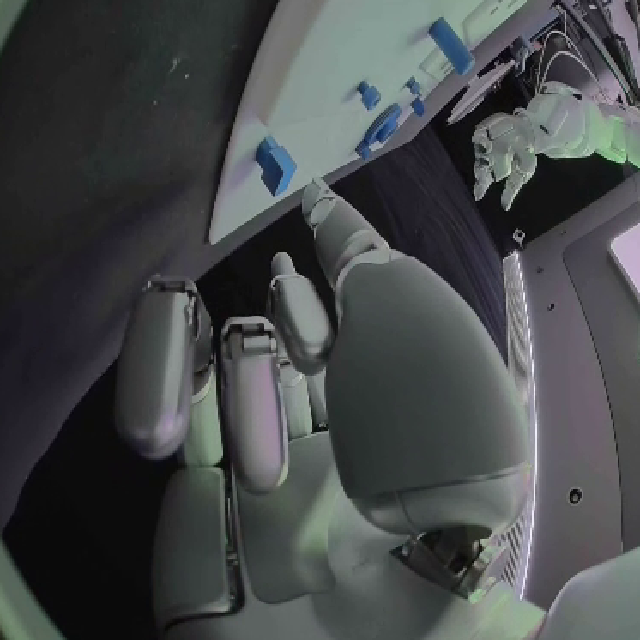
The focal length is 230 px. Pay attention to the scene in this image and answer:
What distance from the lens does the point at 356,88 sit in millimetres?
119

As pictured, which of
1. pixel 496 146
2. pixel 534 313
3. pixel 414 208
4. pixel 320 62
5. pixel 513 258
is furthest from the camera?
pixel 513 258

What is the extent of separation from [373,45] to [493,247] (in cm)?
288.4

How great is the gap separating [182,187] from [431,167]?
6.573 ft

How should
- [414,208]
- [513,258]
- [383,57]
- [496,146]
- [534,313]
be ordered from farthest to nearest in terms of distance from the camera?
[513,258]
[534,313]
[414,208]
[496,146]
[383,57]

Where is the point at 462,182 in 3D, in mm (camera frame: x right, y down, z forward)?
(1551, -1204, 2045)

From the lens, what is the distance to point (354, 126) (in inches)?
8.15

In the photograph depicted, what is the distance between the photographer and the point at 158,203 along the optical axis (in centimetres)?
10.3

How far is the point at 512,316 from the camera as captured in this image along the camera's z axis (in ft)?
5.996

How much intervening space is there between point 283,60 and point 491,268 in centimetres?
254.1

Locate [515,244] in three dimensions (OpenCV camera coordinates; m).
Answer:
(2.449, -0.728, 2.178)

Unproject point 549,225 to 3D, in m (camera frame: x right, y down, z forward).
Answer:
(2.692, -0.849, 1.760)

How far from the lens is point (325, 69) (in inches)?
3.26

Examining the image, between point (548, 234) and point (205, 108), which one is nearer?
point (205, 108)

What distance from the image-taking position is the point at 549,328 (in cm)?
135.6

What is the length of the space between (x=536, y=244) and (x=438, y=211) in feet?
5.939

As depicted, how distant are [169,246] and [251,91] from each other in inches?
4.02

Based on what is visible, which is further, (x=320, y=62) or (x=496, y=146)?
(x=496, y=146)

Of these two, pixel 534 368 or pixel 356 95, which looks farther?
pixel 534 368

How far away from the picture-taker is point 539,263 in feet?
5.777

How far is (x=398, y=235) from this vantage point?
1038 mm

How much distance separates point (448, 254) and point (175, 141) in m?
1.568

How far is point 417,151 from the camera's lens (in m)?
1.499
